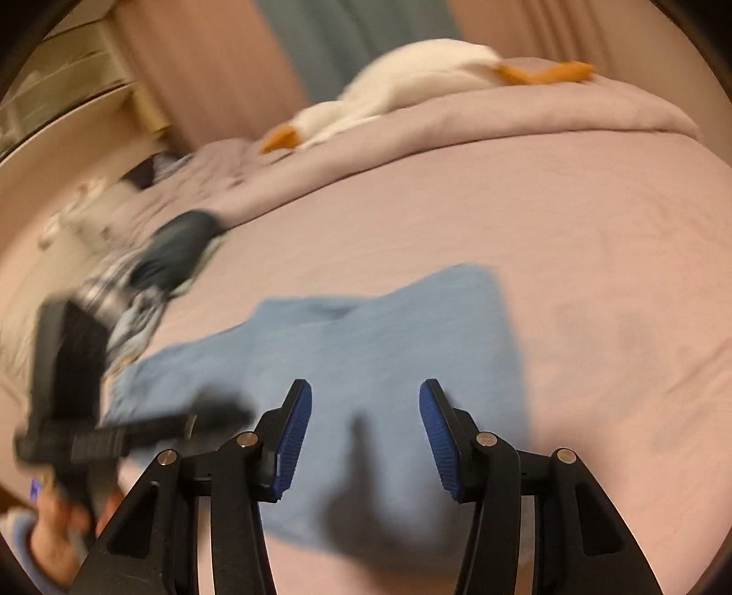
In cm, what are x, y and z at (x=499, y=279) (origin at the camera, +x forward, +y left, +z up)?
(21.2, -10.6, 2.3)

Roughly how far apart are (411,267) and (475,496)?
22.6 centimetres

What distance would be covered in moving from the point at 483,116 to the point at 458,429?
521 mm

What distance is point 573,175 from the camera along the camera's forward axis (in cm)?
25.6

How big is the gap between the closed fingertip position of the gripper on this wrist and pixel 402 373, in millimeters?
64

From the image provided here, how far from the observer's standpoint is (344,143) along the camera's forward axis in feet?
1.637

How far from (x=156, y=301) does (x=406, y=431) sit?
546mm

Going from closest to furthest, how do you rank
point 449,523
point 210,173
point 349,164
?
point 449,523 → point 349,164 → point 210,173

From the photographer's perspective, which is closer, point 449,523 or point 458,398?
point 449,523

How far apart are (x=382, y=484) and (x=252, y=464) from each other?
10.2 cm

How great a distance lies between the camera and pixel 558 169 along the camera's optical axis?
0.902 feet

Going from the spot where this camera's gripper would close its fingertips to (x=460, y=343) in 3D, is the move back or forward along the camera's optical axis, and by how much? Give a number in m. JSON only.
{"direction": "forward", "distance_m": 0.058}

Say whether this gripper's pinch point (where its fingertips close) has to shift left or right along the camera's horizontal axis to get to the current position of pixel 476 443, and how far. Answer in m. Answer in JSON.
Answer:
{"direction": "right", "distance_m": 0.031}

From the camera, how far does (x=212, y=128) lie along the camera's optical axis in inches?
41.92

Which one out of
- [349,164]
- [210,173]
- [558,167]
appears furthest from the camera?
[210,173]

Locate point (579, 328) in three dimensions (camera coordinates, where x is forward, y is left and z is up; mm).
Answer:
(156, -146, -14)

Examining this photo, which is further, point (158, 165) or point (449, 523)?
point (158, 165)

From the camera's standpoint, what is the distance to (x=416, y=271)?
26.1 centimetres

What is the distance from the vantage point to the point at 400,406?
0.172m

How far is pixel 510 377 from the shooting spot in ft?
0.514

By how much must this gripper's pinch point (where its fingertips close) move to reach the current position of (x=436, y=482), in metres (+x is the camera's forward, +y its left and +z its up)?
(0.001, -0.036, -0.059)

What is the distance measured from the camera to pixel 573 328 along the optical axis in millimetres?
158

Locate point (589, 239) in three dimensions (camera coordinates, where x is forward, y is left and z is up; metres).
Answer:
(0.192, -0.200, 0.061)

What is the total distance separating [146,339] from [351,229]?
0.437 m

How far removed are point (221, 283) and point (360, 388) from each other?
371 mm

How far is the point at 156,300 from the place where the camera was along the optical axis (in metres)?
0.455
